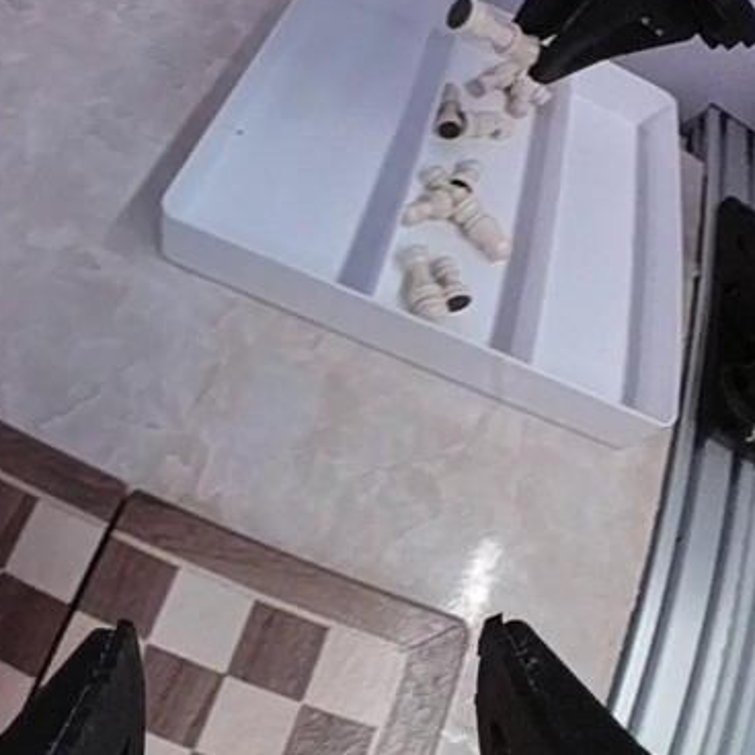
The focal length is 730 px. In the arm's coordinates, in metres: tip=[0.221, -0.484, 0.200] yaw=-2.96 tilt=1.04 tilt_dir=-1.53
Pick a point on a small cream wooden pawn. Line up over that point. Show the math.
Small cream wooden pawn: pixel (423, 294)
Going straight down, the gripper lands at: (201, 689)
Gap right in the image ≈ 0.100 m
Gap up in the image ≈ 0.180 m
Image right, in the arm's axes = (cos(yaw), sin(yaw)) = (cos(-2.96), sin(-2.96)) = (-0.984, -0.181)
Image up, in the arm's axes = (-sin(yaw), cos(yaw)) = (0.181, -0.984)
Move = gap right × image right + gap up × image up = 0.100 × (-0.984, -0.181) + 0.180 × (0.181, -0.984) = (-0.066, -0.195) m
Goal = tip + move = (0.221, -0.484) + (-0.066, -0.195) = (0.155, -0.679) m
Distance to move = √((-0.066)² + (-0.195)²) = 0.206 m
Lined up already (within 0.02 m)? 0.206 ≥ 0.02, so no
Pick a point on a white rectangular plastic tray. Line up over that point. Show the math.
White rectangular plastic tray: pixel (286, 202)
Going straight down, the gripper lands at: (201, 689)
Gap right in the image ≈ 0.035 m
Gap up in the image ≈ 0.237 m
Image right, in the arm's axes = (cos(yaw), sin(yaw)) = (cos(-2.96), sin(-2.96)) = (-0.984, -0.181)
Image up, in the arm's axes = (-sin(yaw), cos(yaw)) = (0.181, -0.984)
Move = gap right × image right + gap up × image up = 0.035 × (-0.984, -0.181) + 0.237 × (0.181, -0.984) = (0.008, -0.240) m
Goal = tip + move = (0.221, -0.484) + (0.008, -0.240) = (0.229, -0.724) m
Distance to move = √(0.008² + (-0.240)²) = 0.240 m
Lined up already (within 0.02 m)? 0.240 ≥ 0.02, so no
